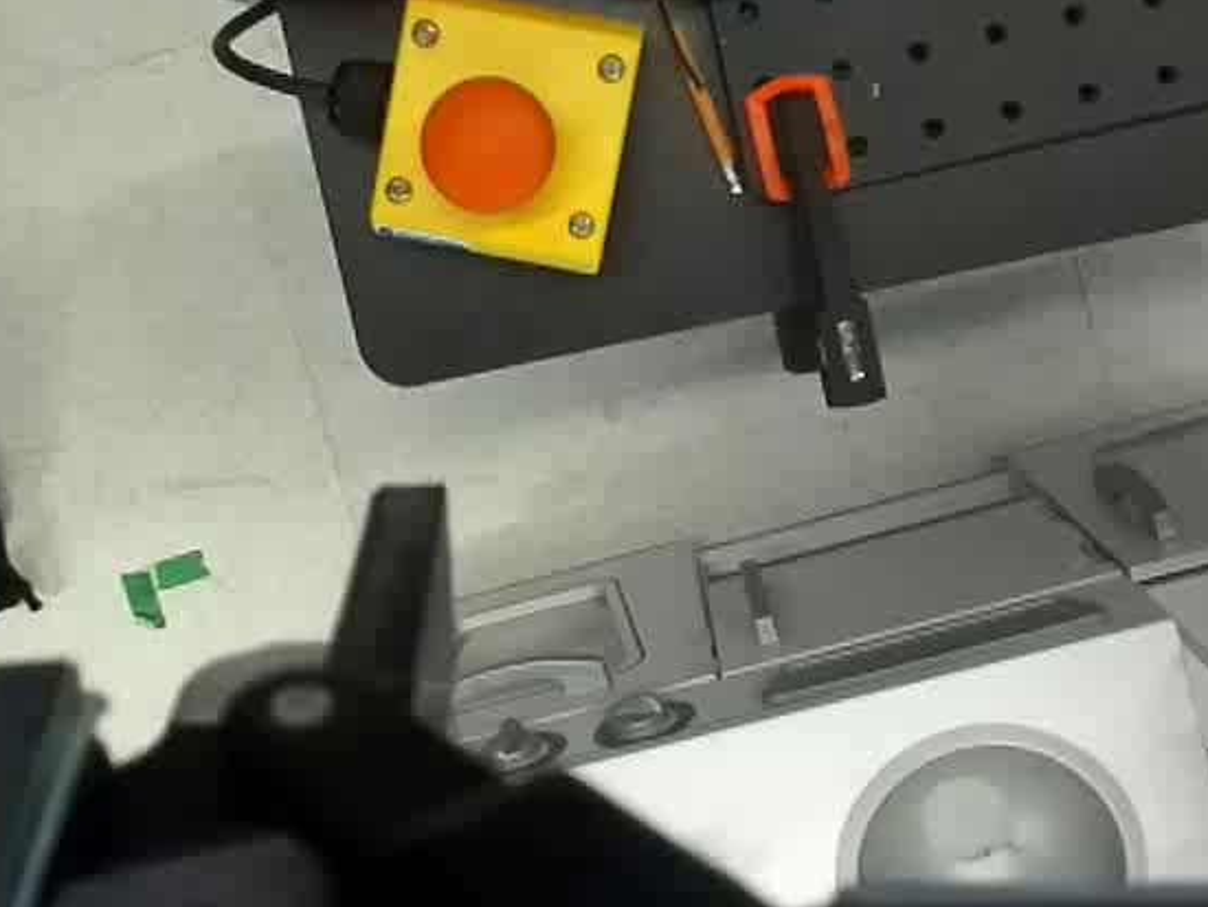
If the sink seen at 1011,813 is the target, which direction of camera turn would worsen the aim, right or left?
left
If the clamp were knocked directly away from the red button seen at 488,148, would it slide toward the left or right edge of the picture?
right
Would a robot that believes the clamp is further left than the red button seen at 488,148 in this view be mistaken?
yes
